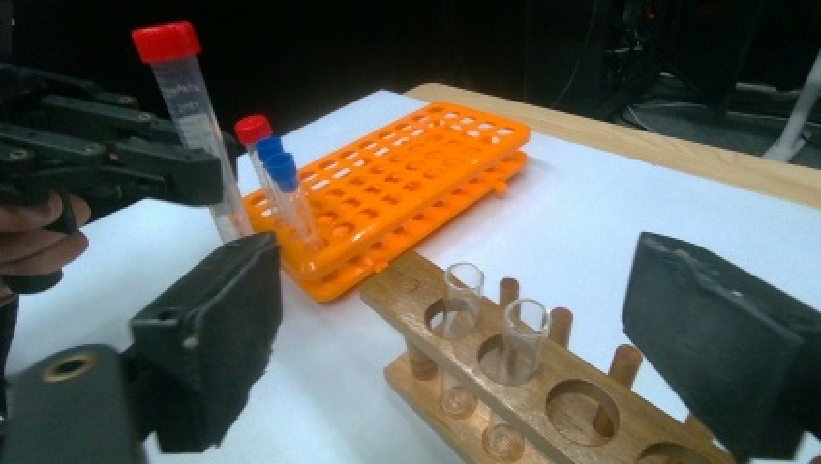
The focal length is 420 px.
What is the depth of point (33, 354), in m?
0.310
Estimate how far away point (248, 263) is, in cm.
7.6
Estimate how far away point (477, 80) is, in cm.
164.9
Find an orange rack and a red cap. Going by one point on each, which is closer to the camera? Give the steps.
Orange rack: at (388, 186), depth ≈ 33.3 cm
Red cap: at (167, 43), depth ≈ 15.6 cm
Depths: 15.6 < 33.3
Answer: red cap
